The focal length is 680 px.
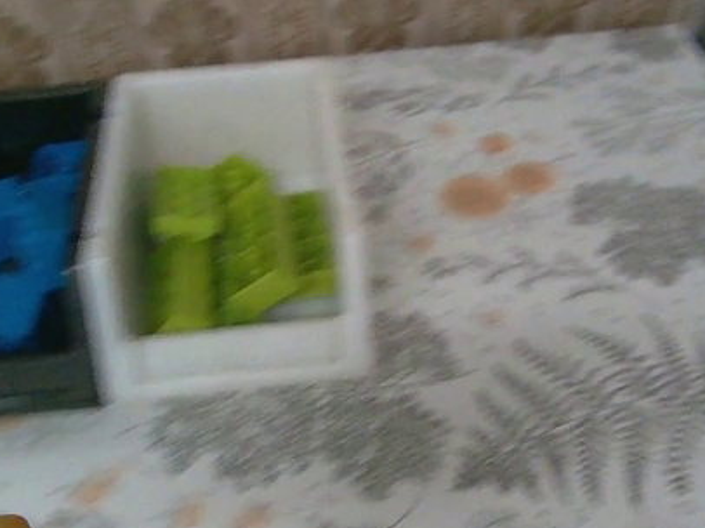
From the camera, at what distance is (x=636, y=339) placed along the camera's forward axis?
351 mm

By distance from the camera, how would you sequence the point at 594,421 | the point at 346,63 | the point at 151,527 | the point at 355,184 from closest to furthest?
the point at 151,527 → the point at 594,421 → the point at 355,184 → the point at 346,63

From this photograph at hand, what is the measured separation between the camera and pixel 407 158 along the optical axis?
1.482 ft

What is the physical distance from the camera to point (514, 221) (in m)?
0.41

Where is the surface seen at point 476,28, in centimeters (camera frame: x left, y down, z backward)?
(-10.1, -19.0, -55.2)

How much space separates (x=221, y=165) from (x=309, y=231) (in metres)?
0.08

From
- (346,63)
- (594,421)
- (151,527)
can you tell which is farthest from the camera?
(346,63)

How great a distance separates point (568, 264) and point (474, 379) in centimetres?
9.8

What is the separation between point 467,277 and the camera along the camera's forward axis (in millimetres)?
383

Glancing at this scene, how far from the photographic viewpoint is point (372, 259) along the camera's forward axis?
1.291 ft

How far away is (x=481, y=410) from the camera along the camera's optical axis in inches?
12.87

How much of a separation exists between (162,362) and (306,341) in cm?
6.5

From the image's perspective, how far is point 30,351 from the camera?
0.33 meters

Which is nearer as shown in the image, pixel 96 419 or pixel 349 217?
pixel 349 217

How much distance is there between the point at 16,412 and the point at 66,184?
5.33 inches

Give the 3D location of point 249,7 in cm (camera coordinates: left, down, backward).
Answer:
(7.7, -19.1, -51.5)

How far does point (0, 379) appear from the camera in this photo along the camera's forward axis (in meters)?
0.30

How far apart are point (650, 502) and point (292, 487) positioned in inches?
6.30

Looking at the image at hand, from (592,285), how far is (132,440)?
25.5 cm

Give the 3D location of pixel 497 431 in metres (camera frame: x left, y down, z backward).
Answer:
(-0.069, 0.080, -0.319)

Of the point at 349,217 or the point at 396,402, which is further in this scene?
the point at 396,402

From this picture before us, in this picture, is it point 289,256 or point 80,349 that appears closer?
point 80,349

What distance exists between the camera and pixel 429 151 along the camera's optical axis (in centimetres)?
45.5
